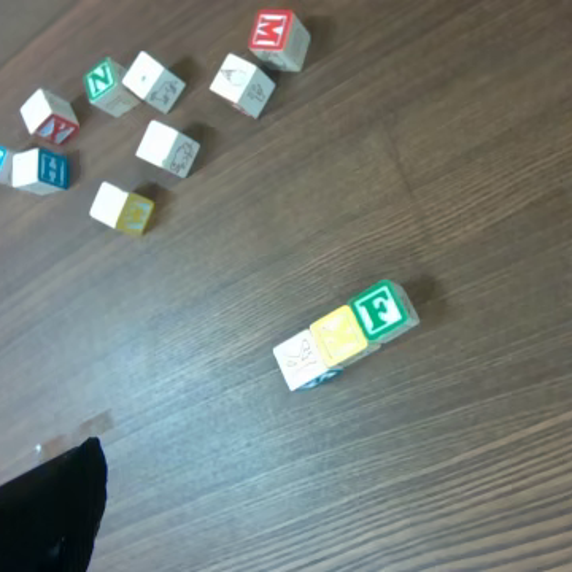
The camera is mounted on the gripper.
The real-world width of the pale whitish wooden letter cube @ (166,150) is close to 4.0 centimeters.
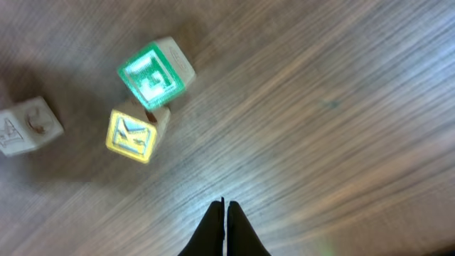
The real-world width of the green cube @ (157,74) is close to 3.9 centimeters.
